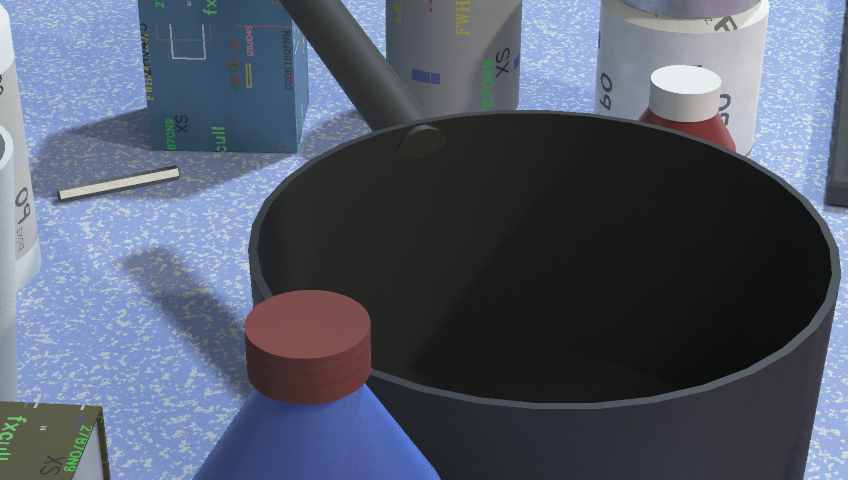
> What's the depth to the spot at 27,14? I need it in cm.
103 cm
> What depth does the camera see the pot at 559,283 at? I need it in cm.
68 cm
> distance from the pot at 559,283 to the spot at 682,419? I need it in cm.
20 cm
